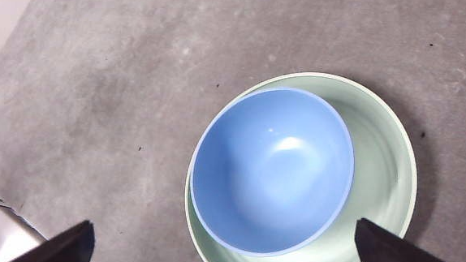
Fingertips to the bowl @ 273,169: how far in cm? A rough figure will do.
22 cm.
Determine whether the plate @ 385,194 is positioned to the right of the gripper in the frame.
Yes.
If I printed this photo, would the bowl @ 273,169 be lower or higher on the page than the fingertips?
Higher.
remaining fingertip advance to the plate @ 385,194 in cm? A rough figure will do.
15 cm.
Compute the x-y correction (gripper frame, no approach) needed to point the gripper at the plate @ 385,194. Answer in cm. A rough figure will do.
13 cm to the right, then 7 cm down.
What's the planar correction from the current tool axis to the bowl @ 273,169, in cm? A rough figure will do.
4 cm to the right, then 8 cm down.
